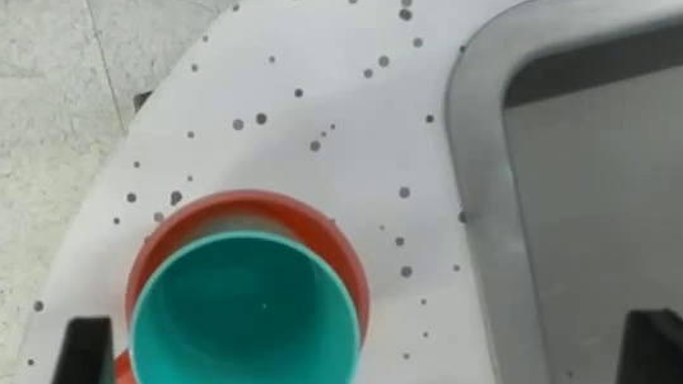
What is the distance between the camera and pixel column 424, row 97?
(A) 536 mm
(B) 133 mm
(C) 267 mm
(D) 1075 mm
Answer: (C) 267 mm
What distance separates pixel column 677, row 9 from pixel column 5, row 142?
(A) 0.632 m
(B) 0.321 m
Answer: (A) 0.632 m
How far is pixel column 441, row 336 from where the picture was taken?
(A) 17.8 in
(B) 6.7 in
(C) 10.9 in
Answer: (C) 10.9 in
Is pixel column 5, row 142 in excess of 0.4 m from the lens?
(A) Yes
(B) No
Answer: (A) Yes
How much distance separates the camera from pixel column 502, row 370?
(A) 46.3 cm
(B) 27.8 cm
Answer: (B) 27.8 cm
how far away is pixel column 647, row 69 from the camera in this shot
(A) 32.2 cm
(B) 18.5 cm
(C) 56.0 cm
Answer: (A) 32.2 cm
